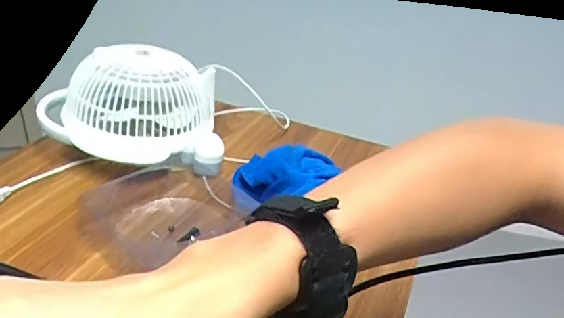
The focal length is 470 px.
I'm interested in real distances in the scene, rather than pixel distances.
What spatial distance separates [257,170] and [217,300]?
416 mm

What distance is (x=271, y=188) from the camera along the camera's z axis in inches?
22.91

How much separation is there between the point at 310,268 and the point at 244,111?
715mm

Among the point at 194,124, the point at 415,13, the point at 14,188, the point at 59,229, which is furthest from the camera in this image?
the point at 194,124

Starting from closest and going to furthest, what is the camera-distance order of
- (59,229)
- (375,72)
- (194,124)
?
(375,72)
(59,229)
(194,124)

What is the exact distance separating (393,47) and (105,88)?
43.1 centimetres

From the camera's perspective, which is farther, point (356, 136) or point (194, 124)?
point (356, 136)

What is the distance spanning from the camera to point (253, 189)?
595 millimetres

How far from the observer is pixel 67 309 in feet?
0.582

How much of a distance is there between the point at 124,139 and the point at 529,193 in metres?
0.535

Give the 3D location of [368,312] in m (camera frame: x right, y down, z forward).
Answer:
(0.091, 0.160, 0.490)

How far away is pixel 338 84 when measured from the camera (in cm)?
61.5

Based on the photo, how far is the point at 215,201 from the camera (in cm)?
65.5

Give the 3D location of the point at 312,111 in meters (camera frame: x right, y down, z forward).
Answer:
(0.051, -0.078, 0.775)

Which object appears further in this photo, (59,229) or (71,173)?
(71,173)

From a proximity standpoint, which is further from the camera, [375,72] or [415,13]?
[375,72]

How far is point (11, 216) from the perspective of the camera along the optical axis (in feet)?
1.933

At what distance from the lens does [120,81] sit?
0.665 m

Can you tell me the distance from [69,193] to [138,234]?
5.30 inches

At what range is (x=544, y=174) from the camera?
27.7cm

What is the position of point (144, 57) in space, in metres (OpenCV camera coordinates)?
(-0.212, -0.156, 0.724)

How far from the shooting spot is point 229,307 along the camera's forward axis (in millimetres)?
205

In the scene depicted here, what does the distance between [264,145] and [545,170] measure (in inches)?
25.13
